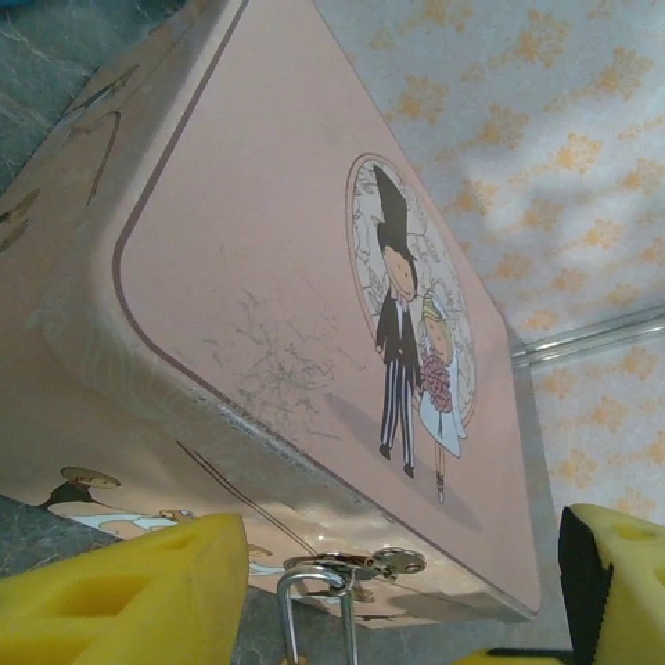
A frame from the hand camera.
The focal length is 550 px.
Q: what's the forward distance to the silver hasp at (369, 563) from the fingertips along the tool axis
In inches, please. Digits only.
A: 1.9
Q: Which way, and how far, should the hand shift sideways to be centered on the silver hasp at (369, 563)? In inches, please. Digits only. Positive means right.
A: -0.5
